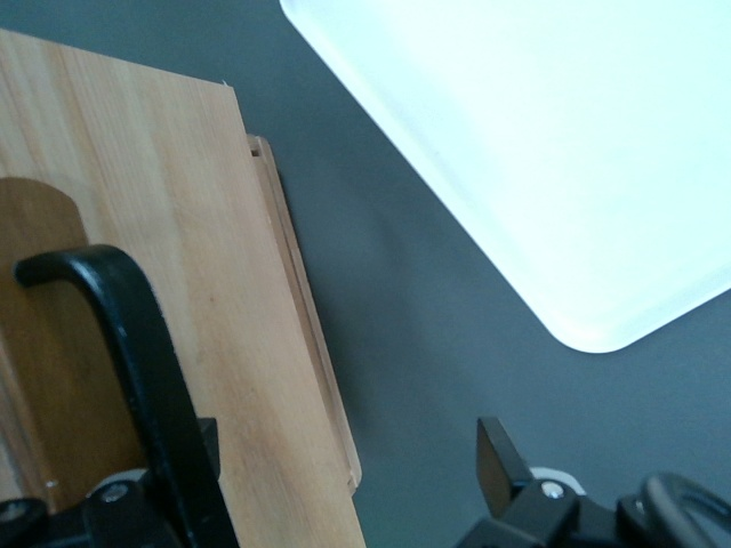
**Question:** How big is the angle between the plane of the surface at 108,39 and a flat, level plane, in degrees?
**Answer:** 0

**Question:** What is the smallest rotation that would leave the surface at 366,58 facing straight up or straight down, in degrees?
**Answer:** 1

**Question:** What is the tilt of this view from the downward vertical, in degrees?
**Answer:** 29

